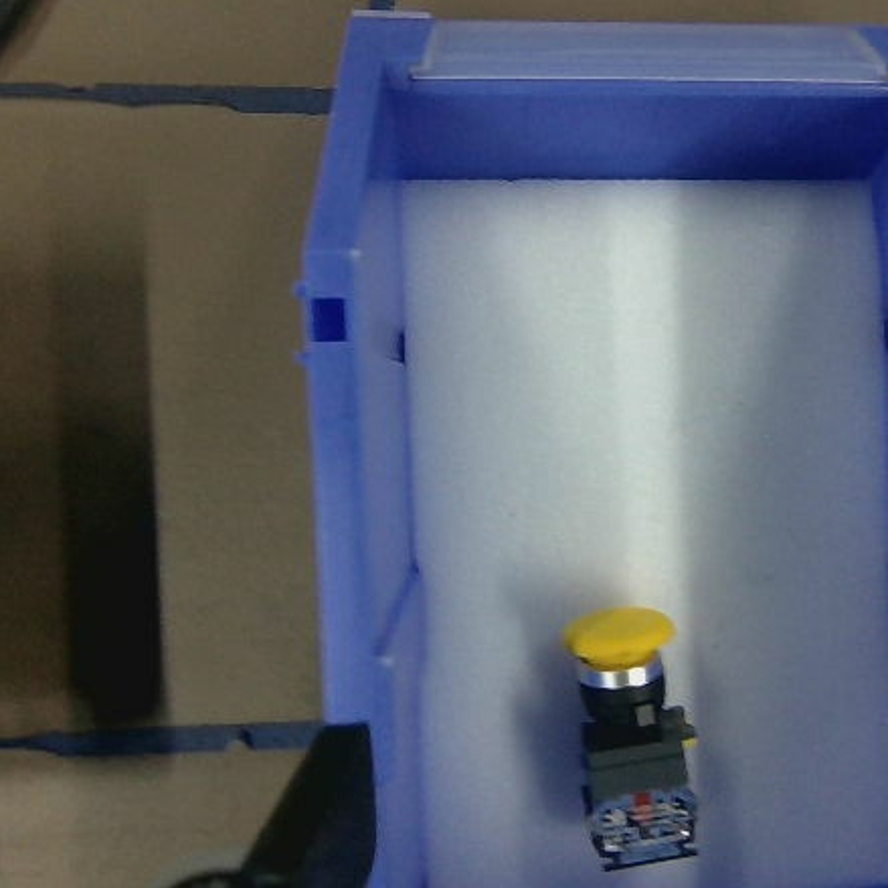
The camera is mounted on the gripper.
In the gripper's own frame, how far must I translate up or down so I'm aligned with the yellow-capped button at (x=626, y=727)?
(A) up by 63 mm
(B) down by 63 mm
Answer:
B
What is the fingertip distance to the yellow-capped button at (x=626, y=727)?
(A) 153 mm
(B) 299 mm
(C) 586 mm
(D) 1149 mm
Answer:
A
